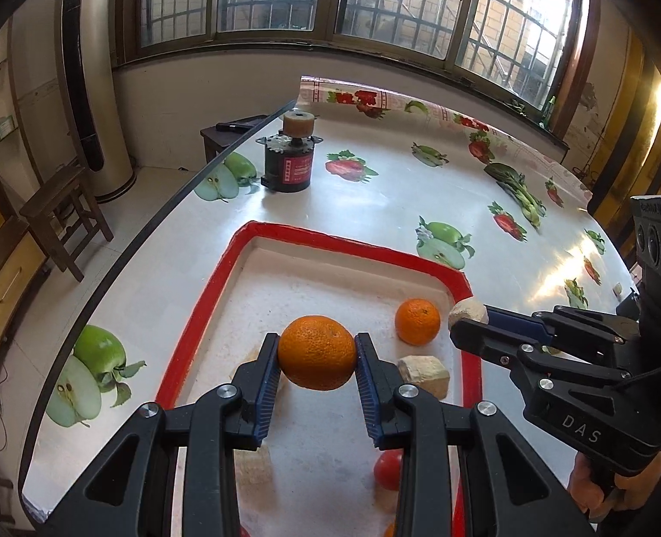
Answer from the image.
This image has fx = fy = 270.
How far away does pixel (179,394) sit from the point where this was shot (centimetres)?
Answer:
Looks like 14.1 centimetres.
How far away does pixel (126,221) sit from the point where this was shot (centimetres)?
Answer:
Looks like 122.9 centimetres.
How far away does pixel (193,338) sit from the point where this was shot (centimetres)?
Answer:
Looks like 15.5 centimetres.
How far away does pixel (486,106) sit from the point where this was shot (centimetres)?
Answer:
Looks like 95.6 centimetres.
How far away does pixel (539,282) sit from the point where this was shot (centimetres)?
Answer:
Looks like 28.2 centimetres.
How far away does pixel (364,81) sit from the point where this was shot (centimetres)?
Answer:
Looks like 103.1 centimetres.
